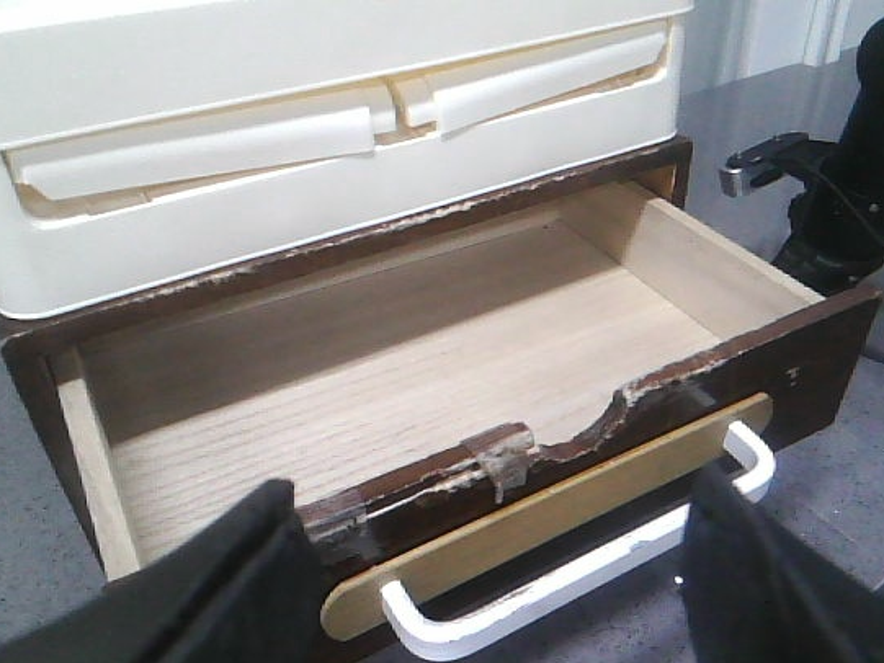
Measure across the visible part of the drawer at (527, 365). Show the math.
Real size ≈ 31.7 cm
Edges: (85, 498), (799, 285)
Size in pixels = √((799 − 85)² + (498 − 285)²) = 745 px
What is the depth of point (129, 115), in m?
0.28
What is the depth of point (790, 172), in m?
0.59
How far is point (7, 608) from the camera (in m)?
0.45
